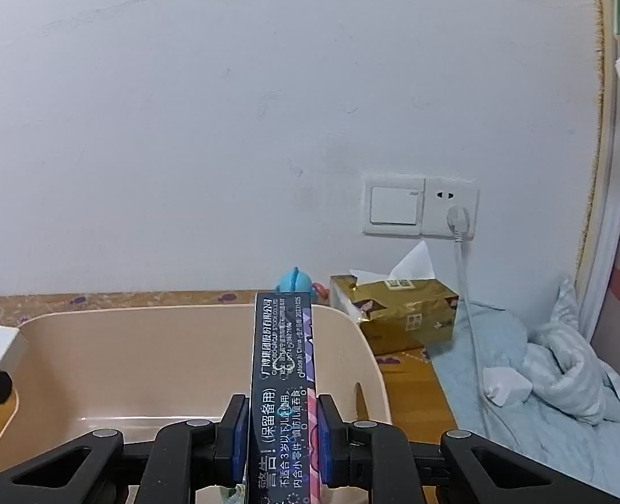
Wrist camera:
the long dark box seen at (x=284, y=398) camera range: 12.6 cm
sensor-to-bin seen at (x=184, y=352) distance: 35.0 cm
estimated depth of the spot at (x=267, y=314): 15.6 cm
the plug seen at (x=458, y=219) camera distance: 60.6 cm
